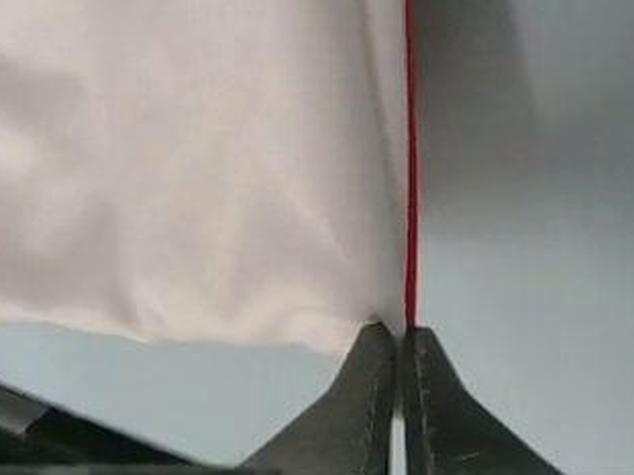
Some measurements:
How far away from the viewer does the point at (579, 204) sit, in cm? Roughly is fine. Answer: 16cm
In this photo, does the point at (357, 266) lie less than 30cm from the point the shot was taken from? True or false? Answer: True
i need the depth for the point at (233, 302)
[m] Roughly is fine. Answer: 0.18m
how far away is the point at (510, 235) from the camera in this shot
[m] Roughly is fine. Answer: 0.18m
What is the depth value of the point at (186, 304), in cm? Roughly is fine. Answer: 20cm
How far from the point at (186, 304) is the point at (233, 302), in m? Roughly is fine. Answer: 0.02m
